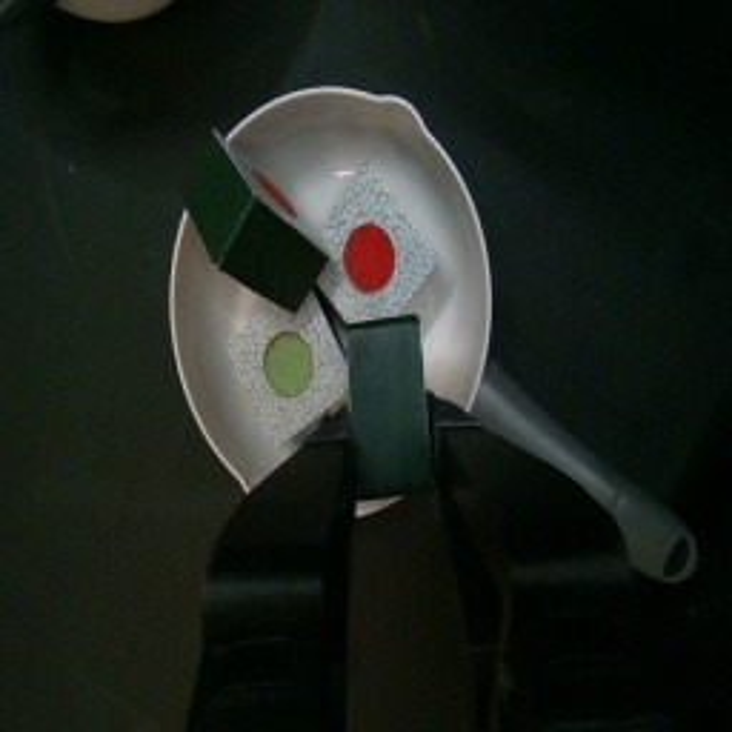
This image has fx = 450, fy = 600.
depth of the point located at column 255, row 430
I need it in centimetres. 17.5
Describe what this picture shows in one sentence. A black gripper holds a dark green block over a pale pan with a grey handle, which contains more blocks, including two with speckled faces marked by a red and a green oval.
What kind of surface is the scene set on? A plain, dark surface
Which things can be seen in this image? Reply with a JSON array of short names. ["pale pan with grey handle", "dark green block in the gripper", "dark green block with a red mark on one side", "speckled block with red oval", "speckled block with green oval", "black gripper", "partly visible pale rounded object"]
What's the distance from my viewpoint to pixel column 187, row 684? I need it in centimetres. 20.3
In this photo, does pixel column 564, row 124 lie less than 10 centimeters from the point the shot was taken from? no
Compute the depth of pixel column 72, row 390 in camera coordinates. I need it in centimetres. 19.4
